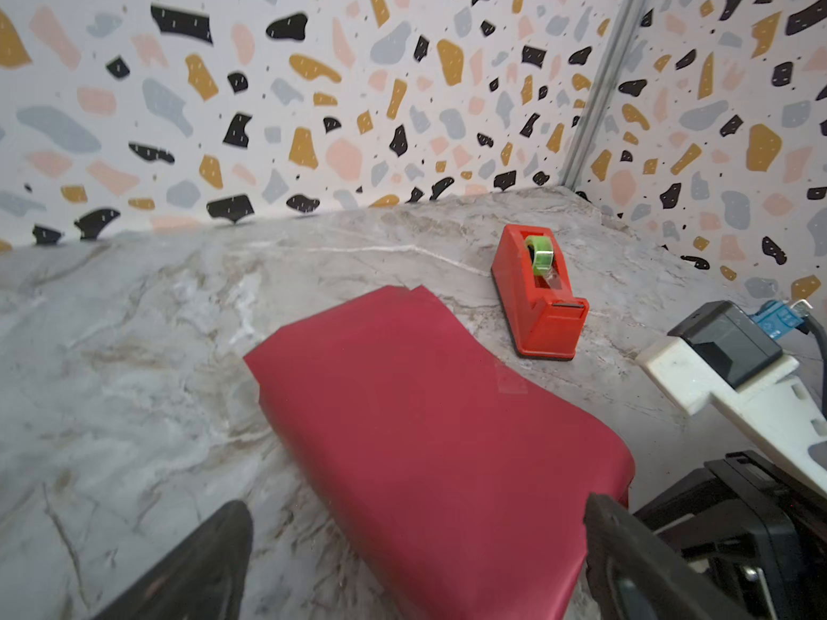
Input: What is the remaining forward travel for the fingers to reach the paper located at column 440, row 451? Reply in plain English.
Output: The paper located at column 440, row 451 is 8.4 cm ahead.
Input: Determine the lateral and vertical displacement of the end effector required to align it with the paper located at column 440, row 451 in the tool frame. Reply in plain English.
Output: You'd move 1.4 cm right and 6.1 cm down.
